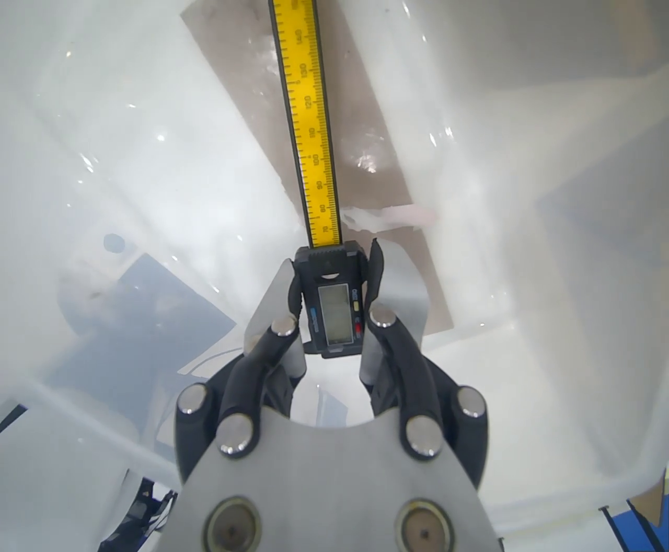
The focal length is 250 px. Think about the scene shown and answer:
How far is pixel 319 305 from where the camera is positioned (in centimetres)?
12.1

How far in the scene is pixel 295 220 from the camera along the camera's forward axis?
13.9 cm

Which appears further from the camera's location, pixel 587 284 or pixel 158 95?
pixel 587 284

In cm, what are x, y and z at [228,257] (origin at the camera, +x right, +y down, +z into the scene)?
(-6.5, -0.5, 15.5)

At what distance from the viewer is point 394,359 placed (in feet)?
0.24

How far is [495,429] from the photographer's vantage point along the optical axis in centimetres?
24.5

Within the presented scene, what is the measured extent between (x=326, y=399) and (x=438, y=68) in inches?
9.75

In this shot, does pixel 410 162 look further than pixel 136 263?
No

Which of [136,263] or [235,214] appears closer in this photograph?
[235,214]

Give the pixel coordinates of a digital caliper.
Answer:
[309, 130]

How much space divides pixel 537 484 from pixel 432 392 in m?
0.47

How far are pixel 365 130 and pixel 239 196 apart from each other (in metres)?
0.07

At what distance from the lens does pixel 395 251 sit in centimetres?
10.9

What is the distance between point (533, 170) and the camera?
0.12 m

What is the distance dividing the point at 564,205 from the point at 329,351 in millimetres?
143

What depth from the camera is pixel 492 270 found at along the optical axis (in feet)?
0.48

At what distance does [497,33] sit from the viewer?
0.296 ft

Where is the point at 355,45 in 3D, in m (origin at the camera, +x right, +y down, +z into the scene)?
(0.009, -0.088, 0.096)

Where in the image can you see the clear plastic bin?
(548,366)
